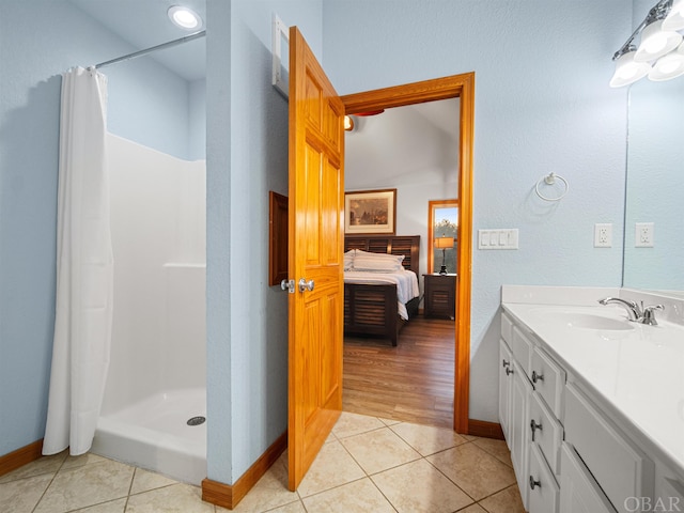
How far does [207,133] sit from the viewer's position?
1.22 m

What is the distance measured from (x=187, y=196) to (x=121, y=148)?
500 millimetres

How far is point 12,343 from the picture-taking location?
143 centimetres

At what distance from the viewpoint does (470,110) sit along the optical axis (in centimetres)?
174

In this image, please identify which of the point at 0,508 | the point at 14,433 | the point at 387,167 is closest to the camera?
the point at 0,508

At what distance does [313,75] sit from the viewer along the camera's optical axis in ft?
4.75

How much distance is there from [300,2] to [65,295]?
2055 millimetres

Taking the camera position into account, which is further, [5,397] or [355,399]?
[355,399]

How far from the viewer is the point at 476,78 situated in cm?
175

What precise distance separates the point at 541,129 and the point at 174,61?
260cm

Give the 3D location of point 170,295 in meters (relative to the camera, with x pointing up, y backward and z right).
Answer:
(-0.28, -2.15, -1.24)

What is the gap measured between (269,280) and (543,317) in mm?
1255

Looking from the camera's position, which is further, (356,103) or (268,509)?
(356,103)

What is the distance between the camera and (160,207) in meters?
2.09

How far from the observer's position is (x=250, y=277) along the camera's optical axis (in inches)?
52.2

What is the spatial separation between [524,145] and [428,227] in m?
3.88

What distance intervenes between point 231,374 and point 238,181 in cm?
80

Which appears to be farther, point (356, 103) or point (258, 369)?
point (356, 103)

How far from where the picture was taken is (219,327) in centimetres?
121

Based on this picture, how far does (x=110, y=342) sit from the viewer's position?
1700 millimetres

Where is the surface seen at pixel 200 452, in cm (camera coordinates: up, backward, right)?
(-89, -135, -64)

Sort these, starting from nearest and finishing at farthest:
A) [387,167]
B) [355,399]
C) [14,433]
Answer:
[14,433], [355,399], [387,167]

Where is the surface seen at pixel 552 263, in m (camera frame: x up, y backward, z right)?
(-0.04, -1.67, 1.18)
